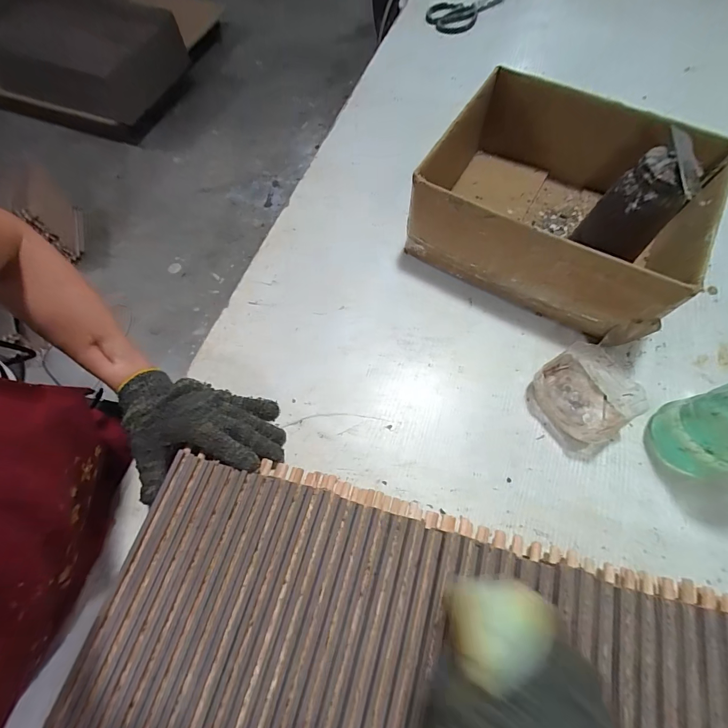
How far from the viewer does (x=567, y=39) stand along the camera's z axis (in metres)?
0.837

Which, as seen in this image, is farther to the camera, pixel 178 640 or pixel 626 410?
pixel 626 410

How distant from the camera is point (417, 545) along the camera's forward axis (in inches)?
13.42

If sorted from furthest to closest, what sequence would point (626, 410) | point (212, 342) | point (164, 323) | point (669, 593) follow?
point (164, 323), point (212, 342), point (626, 410), point (669, 593)

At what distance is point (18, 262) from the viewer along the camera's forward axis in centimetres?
33.9

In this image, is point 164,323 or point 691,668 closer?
point 691,668

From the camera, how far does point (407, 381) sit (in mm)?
458

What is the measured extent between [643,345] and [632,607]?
1.009 ft

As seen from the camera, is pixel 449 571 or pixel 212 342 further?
pixel 212 342

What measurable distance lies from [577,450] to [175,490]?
17.15 inches

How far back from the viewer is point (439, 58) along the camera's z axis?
0.630 meters

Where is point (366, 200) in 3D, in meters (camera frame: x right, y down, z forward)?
(0.005, -0.250, 0.563)

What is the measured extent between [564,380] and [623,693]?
0.285 m

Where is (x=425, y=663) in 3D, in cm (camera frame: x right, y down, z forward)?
(5.1, 24.8, 30.4)

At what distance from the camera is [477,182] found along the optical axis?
22.46 inches

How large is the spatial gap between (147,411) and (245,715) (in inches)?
10.99

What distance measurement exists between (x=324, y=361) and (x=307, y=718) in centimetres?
33.7

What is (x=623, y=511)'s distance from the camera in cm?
39.4

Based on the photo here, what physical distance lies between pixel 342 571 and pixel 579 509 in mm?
261

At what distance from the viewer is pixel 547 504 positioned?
398mm

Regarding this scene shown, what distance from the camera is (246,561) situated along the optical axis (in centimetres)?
33.9

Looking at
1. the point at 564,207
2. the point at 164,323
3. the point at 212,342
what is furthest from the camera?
the point at 164,323

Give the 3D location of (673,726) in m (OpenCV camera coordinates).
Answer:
(0.241, 0.282, 0.286)
